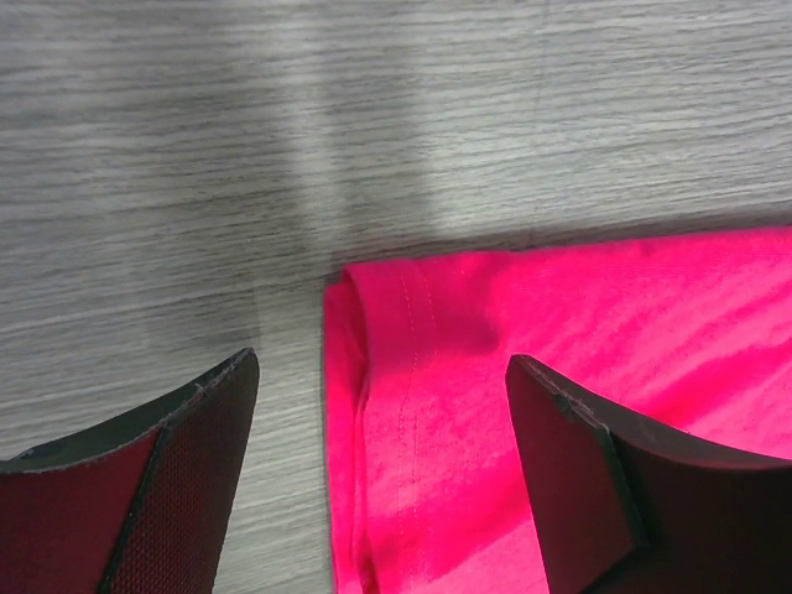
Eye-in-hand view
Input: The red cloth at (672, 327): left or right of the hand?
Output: Right, as far as I can tell.
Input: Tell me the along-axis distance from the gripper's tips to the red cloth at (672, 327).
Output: The red cloth at (672, 327): 2.6 cm.
